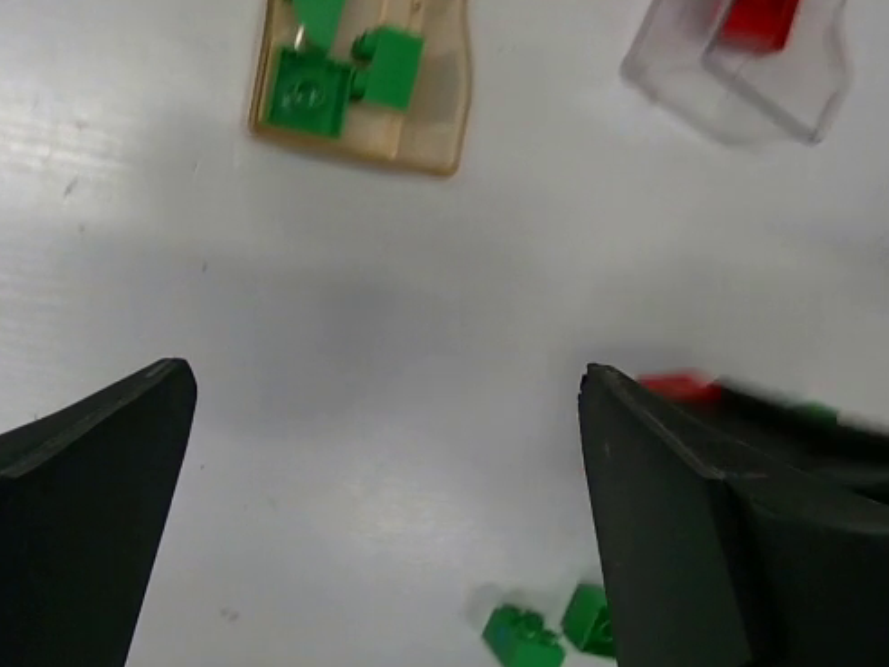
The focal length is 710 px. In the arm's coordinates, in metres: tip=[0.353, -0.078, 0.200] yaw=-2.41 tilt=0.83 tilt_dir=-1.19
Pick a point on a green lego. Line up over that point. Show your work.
Green lego: at (530, 651)
Spot straight below the gripper: (251, 292)
Error right in the picture ≈ 0.136 m
Error up in the picture ≈ -0.190 m
Picture right, in the arm's axes = (cos(yaw), sin(yaw)) = (cos(-2.41), sin(-2.41)) = (-0.744, -0.668)
Picture up, in the arm's axes = (-sin(yaw), cos(yaw)) = (0.668, -0.744)
Move = error right × picture right + error up × picture up = 0.136 × (-0.744, -0.668) + (-0.190) × (0.668, -0.744) = (-0.228, 0.051) m
Target = tip + move = (0.353, -0.078) + (-0.228, 0.051) = (0.125, -0.027) m
Length of the move = √((-0.228)² + 0.051²) = 0.234 m
Lined up before the move (within 0.02 m)? 0.234 ≥ 0.02, so no
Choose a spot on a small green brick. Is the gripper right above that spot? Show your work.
Small green brick: at (586, 619)
Spot straight below the gripper: (251, 292)
Error right in the picture ≈ 0.179 m
Error up in the picture ≈ -0.186 m
Picture right, in the arm's axes = (cos(yaw), sin(yaw)) = (cos(-2.41), sin(-2.41)) = (-0.744, -0.668)
Picture up, in the arm's axes = (-sin(yaw), cos(yaw)) = (0.668, -0.744)
Move = error right × picture right + error up × picture up = 0.179 × (-0.744, -0.668) + (-0.186) × (0.668, -0.744) = (-0.257, 0.019) m
Target = tip + move = (0.353, -0.078) + (-0.257, 0.019) = (0.096, -0.059) m
Length of the move = √((-0.257)² + 0.019²) = 0.258 m
Lined up (within 0.02 m)? 0.258 ≥ 0.02, so no
